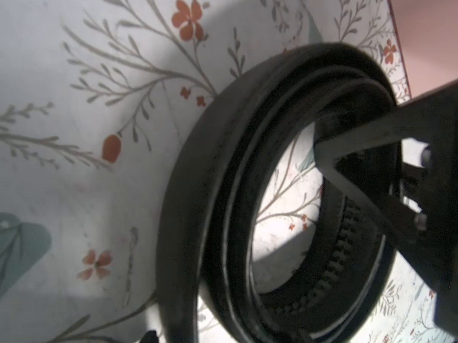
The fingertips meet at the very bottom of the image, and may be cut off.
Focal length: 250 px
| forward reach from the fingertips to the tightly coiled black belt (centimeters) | 3.5 |
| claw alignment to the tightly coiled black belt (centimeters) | right by 3.5, up by 8.2 |
